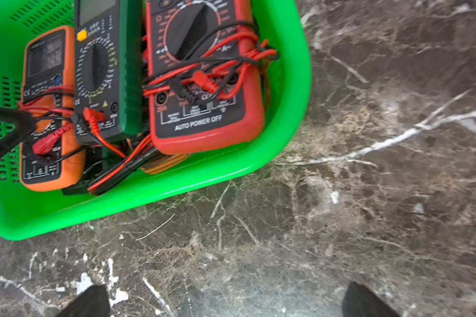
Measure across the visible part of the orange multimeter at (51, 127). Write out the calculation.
Real size ≈ 17.3 cm
Opposite edges: (51, 30), (52, 190)
Size in the image = √((52 − 51)² + (190 − 30)²) = 160 px
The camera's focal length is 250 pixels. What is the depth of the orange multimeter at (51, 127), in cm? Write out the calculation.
Depth = focal length × real size / size in the image = 250 × 17.3 / 160 = 27.0 cm
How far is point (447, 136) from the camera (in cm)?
21.5
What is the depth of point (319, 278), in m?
0.244
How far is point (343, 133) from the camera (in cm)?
24.3
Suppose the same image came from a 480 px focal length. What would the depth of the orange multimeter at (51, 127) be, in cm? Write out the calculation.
Depth = focal length × real size / size in the image = 480 × 17.3 / 160 = 51.9 cm
